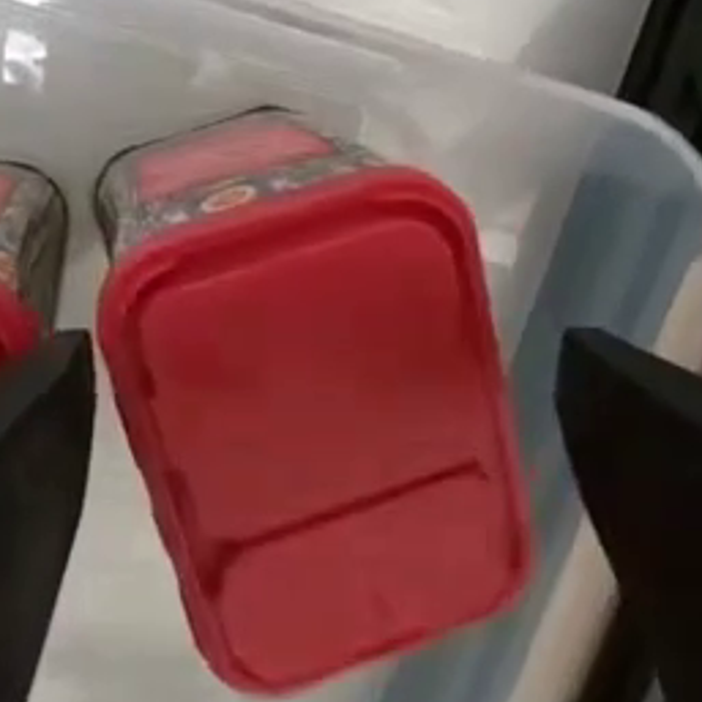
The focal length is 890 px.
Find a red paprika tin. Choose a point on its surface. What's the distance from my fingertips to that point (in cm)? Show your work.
Where the fingertips would meet: pixel (347, 378), depth ≈ 10.9 cm
Red paprika tin: pixel (296, 312), depth ≈ 10.4 cm
Ahead = object depth − fingertip depth = 10.4 − 10.9 = -0.5 cm
Right of the fingertips ≈ -0.6 cm
Down from the fingertips ≈ -0.8 cm
Total distance = √(ahead² + right² + down²) = √((-0.5)² + (-0.6)² + (-0.8)²) = 1.1 cm
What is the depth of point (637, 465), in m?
0.09
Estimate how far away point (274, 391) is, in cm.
10.6
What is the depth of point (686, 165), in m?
0.18
